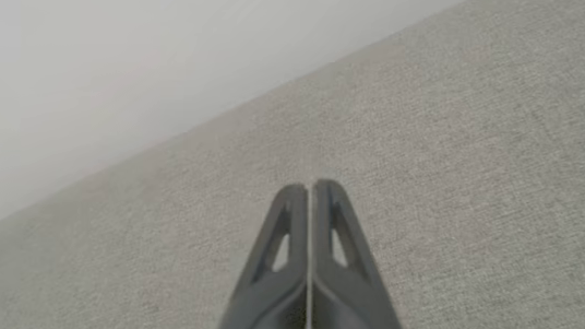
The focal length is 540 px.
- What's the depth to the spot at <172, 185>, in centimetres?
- I'd estimate 41.6 centimetres.
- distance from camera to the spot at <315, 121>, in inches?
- It's about 14.8 inches away.
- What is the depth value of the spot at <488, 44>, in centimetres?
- That's 34.5 centimetres.
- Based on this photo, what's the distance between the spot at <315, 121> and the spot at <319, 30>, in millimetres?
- Around 267 millimetres, point to point.
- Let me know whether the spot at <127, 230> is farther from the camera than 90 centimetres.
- no
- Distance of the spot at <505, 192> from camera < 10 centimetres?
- no
